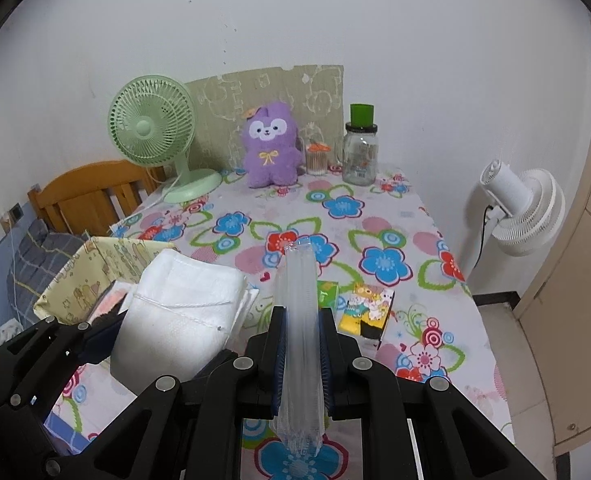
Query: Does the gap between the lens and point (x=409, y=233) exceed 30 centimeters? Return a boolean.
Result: true
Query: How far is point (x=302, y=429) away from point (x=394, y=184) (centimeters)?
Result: 57.5 centimeters
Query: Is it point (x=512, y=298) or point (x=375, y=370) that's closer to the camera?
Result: point (x=375, y=370)
